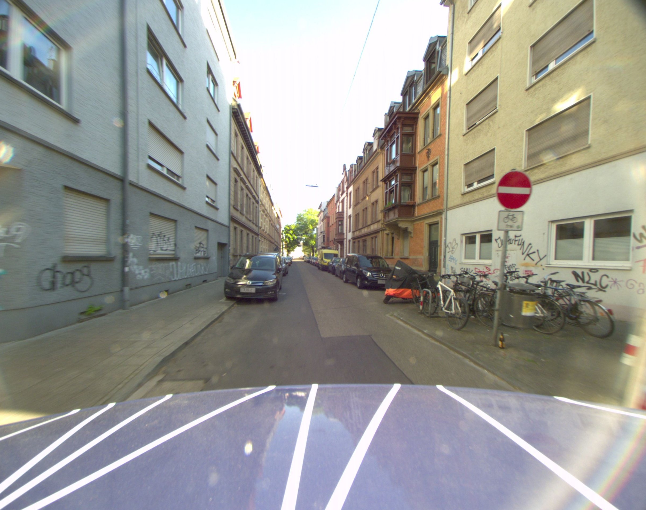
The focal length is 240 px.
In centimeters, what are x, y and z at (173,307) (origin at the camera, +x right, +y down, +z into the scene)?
(-449, 159, 709)

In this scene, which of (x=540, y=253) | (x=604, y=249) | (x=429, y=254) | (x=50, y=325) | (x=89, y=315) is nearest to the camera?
(x=50, y=325)

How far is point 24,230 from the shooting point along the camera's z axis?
3840 mm

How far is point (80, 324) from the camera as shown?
4.88 meters

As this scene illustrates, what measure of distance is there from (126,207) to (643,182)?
40.0 ft

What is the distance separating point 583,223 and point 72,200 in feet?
40.0

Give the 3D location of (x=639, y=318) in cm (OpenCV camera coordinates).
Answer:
(694, 140, 553)

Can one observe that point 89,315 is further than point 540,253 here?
No

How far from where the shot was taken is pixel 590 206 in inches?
258

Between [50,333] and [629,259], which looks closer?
[50,333]

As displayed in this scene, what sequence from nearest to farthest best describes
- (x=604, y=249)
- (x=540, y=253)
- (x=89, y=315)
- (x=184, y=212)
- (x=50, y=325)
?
(x=50, y=325) → (x=89, y=315) → (x=604, y=249) → (x=540, y=253) → (x=184, y=212)

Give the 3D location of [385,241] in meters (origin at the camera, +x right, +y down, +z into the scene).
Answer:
(5.31, -1.13, 20.93)

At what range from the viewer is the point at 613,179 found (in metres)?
6.12

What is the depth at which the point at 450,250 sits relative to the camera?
12.2 metres

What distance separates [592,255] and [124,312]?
39.7ft

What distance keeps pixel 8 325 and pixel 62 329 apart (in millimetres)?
846

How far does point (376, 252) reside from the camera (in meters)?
23.7

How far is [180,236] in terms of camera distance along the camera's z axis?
9.09 metres

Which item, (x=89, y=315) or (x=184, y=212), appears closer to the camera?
(x=89, y=315)

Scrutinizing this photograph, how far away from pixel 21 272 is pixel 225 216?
1179cm

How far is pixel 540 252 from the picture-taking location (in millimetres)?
7790

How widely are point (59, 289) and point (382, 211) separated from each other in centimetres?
2059

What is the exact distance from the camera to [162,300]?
807 centimetres
